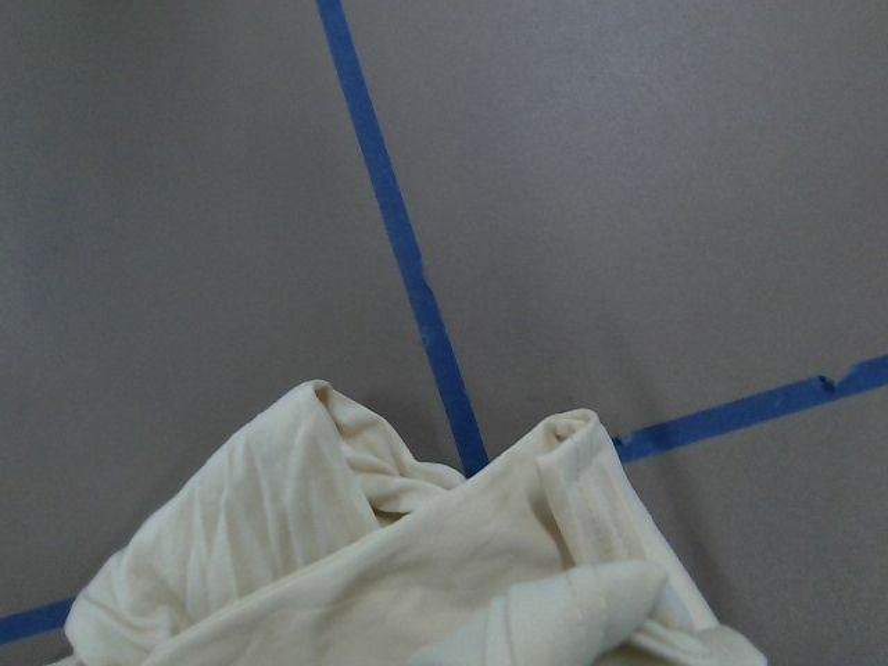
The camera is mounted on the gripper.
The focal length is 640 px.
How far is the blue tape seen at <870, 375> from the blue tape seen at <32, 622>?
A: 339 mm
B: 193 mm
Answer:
A
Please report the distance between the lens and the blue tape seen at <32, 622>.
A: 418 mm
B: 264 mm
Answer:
B
